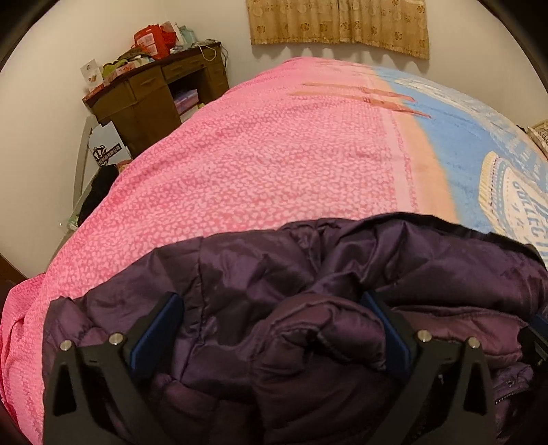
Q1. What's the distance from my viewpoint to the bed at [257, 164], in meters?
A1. 0.178 m.

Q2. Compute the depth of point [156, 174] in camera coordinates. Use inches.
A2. 7.6 in.

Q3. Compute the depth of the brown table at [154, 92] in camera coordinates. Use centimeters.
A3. 90.7 cm.

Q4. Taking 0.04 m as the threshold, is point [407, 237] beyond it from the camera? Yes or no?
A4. Yes.

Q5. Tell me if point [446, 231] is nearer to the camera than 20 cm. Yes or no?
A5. Yes.

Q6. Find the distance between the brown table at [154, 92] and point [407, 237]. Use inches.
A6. 55.6 in.

